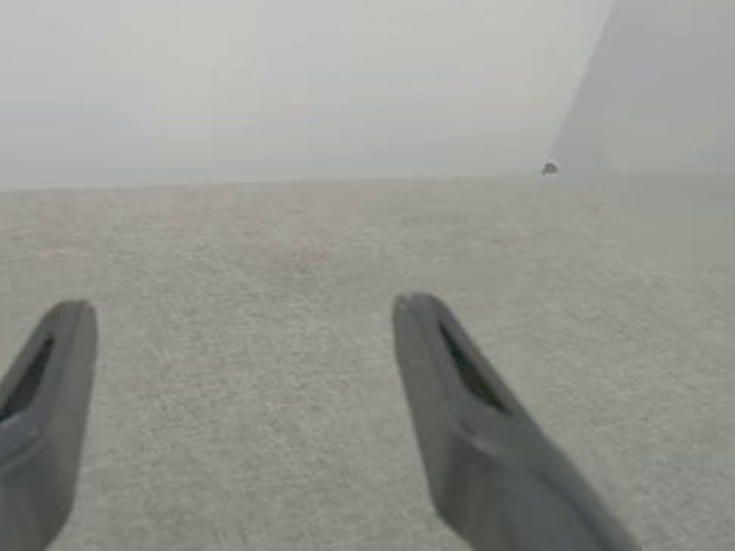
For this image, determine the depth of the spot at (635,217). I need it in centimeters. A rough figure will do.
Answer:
44
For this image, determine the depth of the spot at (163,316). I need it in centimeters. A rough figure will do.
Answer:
26
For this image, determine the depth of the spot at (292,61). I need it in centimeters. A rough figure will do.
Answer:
55
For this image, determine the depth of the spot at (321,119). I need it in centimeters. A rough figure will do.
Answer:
60
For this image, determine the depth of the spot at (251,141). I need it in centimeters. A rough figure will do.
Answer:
57
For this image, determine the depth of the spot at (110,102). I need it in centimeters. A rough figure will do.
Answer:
49
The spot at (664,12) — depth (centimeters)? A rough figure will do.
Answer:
83
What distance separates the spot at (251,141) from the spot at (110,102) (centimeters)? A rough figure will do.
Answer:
12
